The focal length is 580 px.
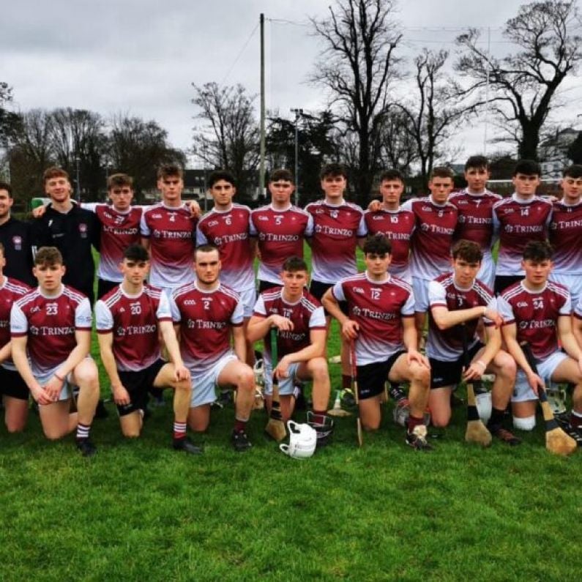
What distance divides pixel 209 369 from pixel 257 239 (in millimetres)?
1645

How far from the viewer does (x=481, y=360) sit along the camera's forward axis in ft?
15.2

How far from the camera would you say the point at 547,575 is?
2910mm

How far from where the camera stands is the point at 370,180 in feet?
103

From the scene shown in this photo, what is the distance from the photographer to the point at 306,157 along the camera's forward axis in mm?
46094

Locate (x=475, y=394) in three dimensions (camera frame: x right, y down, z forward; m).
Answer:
(1.56, 0.87, 4.86)

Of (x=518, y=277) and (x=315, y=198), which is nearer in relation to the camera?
(x=518, y=277)

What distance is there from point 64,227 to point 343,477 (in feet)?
11.7

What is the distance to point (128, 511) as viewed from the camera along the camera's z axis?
11.6 ft

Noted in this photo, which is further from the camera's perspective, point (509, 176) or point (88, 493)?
point (509, 176)

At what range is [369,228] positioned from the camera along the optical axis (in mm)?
5977

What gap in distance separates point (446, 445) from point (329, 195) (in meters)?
2.70

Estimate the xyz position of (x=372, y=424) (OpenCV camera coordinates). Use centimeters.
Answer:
(70, 116, 498)

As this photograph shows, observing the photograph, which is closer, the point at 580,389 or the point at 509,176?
the point at 580,389

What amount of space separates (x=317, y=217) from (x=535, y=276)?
220 cm

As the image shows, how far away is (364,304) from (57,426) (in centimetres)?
276

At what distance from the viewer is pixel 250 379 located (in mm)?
4648

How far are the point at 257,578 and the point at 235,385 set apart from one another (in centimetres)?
197

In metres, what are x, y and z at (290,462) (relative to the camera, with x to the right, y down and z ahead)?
(-0.01, 1.28, 4.30)

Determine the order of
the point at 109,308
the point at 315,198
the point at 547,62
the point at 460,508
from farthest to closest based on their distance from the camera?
the point at 315,198 → the point at 547,62 → the point at 109,308 → the point at 460,508

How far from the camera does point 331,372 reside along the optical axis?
688cm

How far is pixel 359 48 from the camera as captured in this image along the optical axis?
94.0 feet

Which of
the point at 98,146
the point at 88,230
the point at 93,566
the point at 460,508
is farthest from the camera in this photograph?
the point at 98,146
